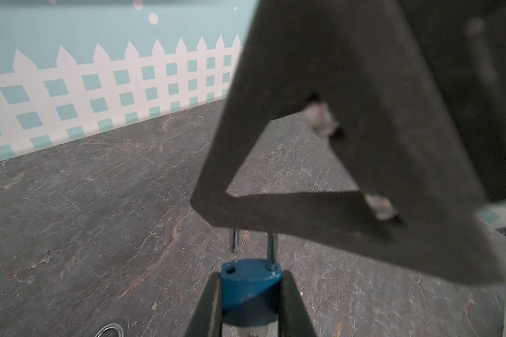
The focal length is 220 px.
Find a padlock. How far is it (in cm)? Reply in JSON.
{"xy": [251, 277], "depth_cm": 8.5}
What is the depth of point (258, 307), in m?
0.086
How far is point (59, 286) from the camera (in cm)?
27.3
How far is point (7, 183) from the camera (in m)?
0.364
